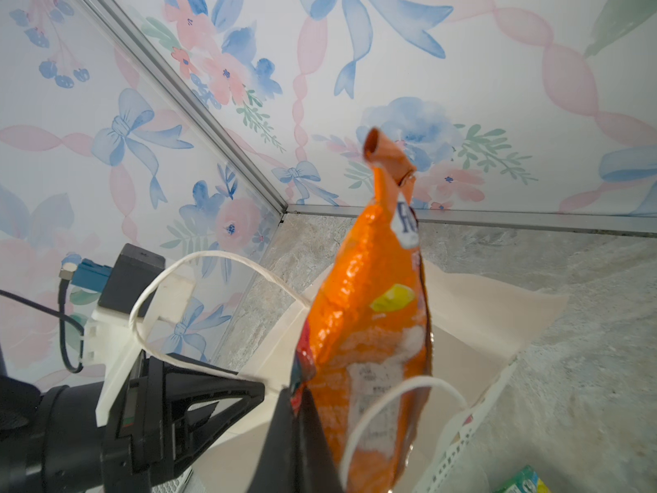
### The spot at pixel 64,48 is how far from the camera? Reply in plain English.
The distance between the lens and the spot at pixel 64,48 is 0.40 m.

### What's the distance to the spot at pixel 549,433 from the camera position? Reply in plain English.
The z-distance from the camera to the spot at pixel 549,433 is 0.33 m.

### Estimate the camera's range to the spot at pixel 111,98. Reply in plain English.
The spot at pixel 111,98 lies at roughly 0.46 m from the camera.

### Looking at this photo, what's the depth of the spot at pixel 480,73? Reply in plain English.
The depth of the spot at pixel 480,73 is 0.34 m.

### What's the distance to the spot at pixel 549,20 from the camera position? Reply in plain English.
Seen from the camera, the spot at pixel 549,20 lies at a depth of 0.28 m.

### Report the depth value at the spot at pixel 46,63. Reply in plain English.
The distance between the lens and the spot at pixel 46,63 is 0.38 m.

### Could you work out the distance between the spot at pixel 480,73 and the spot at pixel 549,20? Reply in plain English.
distance from the spot at pixel 480,73 to the spot at pixel 549,20 is roughly 0.06 m

